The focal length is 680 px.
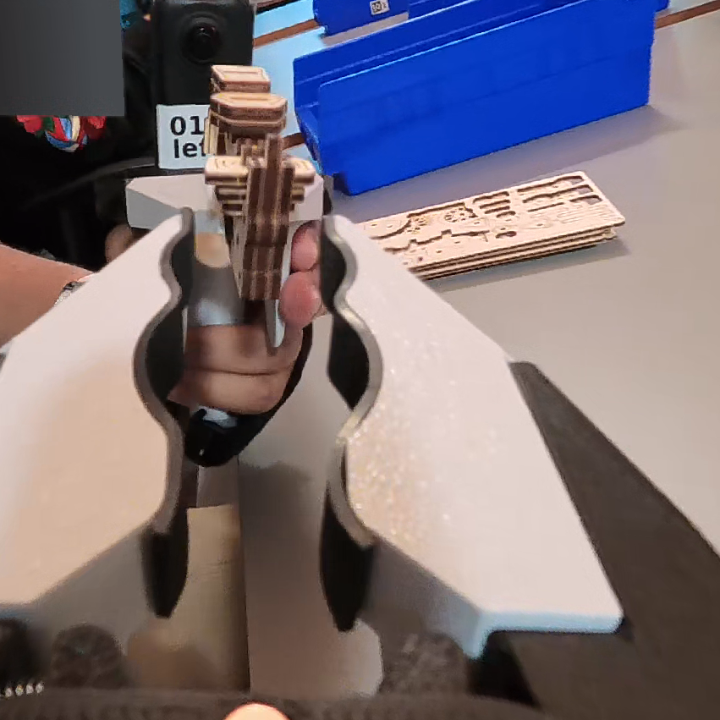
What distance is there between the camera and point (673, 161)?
0.489m

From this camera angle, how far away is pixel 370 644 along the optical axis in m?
0.236

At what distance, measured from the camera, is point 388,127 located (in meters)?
0.557

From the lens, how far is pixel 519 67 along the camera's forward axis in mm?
549

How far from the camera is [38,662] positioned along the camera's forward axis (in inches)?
2.56

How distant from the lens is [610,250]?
1.349 feet

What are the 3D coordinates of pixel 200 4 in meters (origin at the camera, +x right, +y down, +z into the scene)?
(-0.067, -0.151, 0.263)

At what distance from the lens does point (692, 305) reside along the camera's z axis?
1.149 ft

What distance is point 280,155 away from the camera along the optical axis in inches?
5.19

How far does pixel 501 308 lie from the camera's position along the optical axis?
38.6 centimetres
